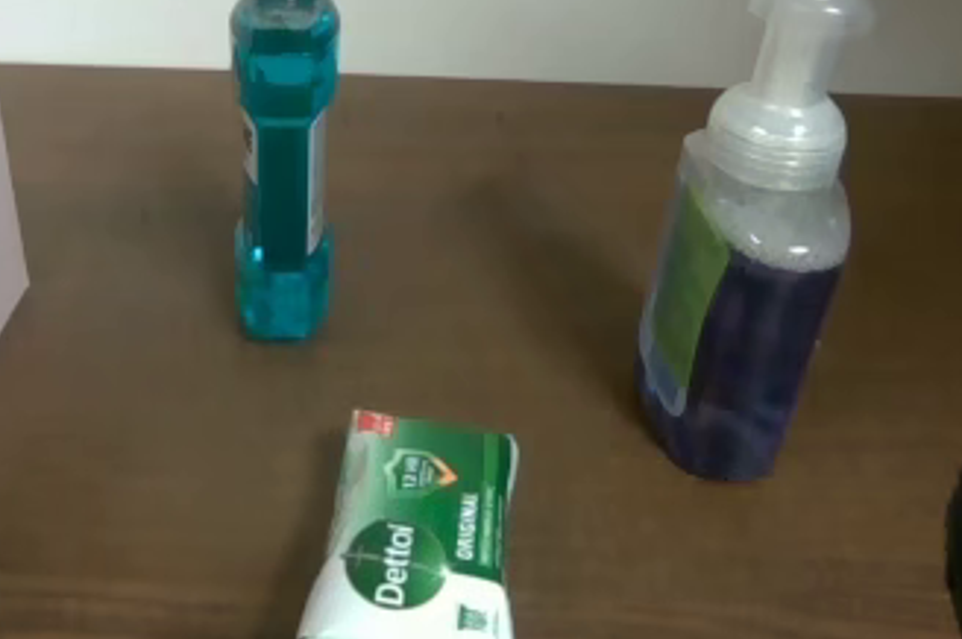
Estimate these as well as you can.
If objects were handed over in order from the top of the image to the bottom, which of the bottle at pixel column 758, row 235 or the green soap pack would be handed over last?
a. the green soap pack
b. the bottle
a

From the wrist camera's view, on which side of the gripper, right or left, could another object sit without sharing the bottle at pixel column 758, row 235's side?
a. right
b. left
b

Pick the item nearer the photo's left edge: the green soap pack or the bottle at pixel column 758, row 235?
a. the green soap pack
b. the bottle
a

